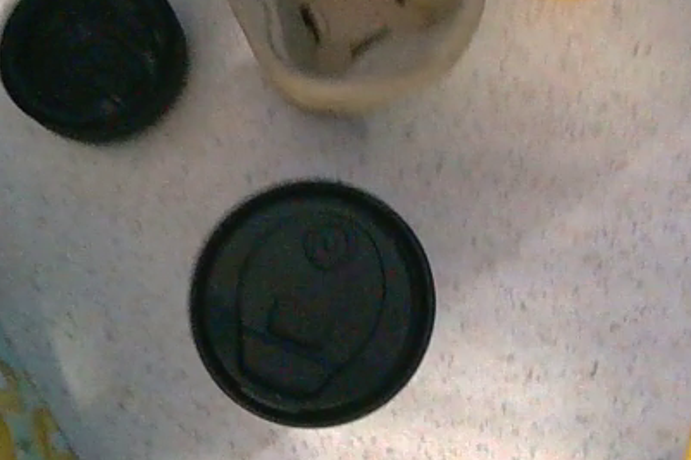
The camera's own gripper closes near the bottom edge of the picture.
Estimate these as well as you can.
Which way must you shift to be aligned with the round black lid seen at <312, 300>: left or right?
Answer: left
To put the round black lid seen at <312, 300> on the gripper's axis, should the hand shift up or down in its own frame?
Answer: down
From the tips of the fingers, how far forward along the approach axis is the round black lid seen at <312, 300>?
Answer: 4.8 in
